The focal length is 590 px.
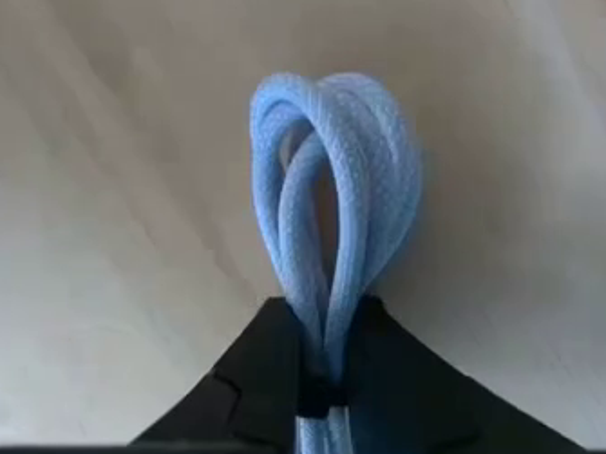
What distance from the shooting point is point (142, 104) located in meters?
0.09

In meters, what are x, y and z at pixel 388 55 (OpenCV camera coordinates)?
(0.012, -0.024, 0.084)

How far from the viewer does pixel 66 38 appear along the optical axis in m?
0.09

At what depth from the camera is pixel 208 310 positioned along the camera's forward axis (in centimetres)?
10.1

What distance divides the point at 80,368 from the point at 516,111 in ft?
0.29

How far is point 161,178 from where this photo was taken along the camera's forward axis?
9.4 centimetres

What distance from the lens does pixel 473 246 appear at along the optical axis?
9.0cm

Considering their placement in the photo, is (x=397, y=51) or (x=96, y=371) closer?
(x=397, y=51)

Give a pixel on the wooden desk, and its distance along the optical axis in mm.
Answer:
(597, 118), 82 mm

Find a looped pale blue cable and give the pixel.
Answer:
[330,190]

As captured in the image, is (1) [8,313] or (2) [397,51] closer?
(2) [397,51]

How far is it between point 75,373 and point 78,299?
0.02 meters

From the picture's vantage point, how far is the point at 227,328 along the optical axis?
101 millimetres

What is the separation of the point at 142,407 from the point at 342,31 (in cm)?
7.6

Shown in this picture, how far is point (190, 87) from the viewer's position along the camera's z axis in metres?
0.09

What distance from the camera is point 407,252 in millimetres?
92

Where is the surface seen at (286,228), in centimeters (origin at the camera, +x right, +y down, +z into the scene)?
(-0.3, 0.0, 8.6)

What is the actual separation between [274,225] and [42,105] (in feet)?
0.14
